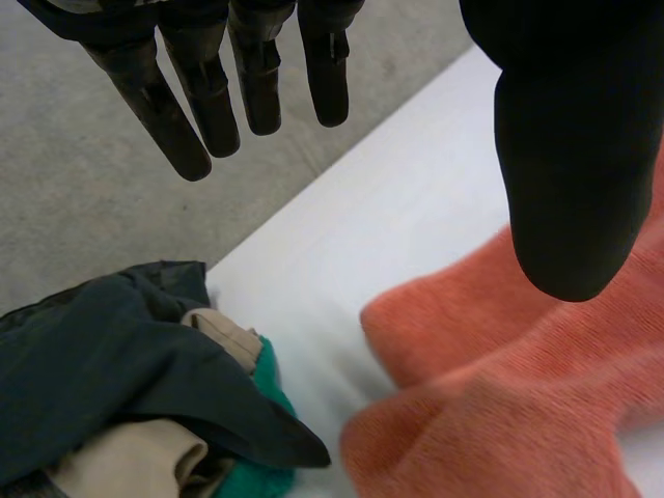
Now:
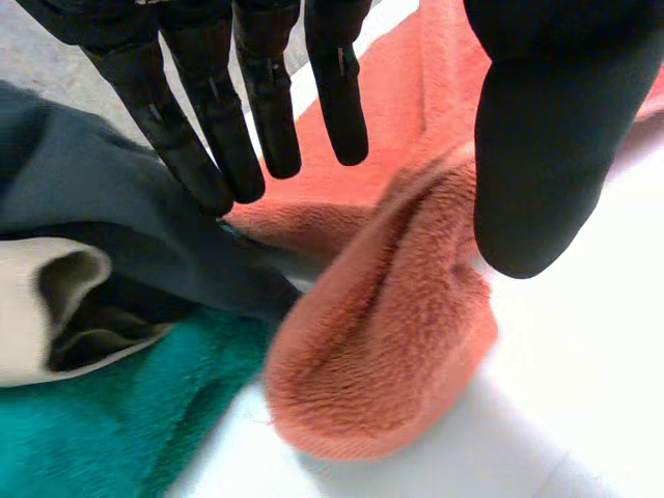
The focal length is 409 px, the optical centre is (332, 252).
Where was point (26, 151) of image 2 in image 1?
[162, 379]
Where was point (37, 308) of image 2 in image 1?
[173, 484]
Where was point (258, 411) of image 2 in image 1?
out of view
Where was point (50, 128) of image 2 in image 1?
[176, 364]
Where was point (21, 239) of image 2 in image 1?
[153, 425]
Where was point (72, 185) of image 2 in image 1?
[188, 400]
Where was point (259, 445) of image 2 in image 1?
out of view
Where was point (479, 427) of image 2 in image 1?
out of view
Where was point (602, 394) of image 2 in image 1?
out of view
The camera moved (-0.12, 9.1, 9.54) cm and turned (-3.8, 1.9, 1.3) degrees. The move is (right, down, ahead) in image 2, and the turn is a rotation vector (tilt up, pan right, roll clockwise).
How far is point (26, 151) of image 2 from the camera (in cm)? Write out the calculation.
Match in image 1: (162, 379)
Lens distortion: small
Corrected for the turn = (162, 379) rotated by (3.8, -1.9, -1.3) degrees = (152, 355)
Shift in y = 355 - 151 = 204 px
Pixels from centre = 355 - 252 = 103 px
Depth = (focal length · move down - pixels from centre · move ahead) / shift = (409 · 9.1 - 103 · 9.54) / 204 = (3721.9 - 982.62) / 204 = 2739.28 / 204 = 13.4 cm
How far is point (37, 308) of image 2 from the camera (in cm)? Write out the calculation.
Match in image 1: (173, 484)
Lens distortion: small
Corrected for the turn = (173, 484) rotated by (3.8, -1.9, -1.3) degrees = (168, 456)
Shift in y = 456 - 308 = 148 px
Pixels from centre = 456 - 252 = 204 px
Depth = (focal length · move down - pixels from centre · move ahead) / shift = (409 · 9.1 - 204 · 9.54) / 148 = (3721.9 - 1946.16) / 148 = 1775.74 / 148 = 12.0 cm
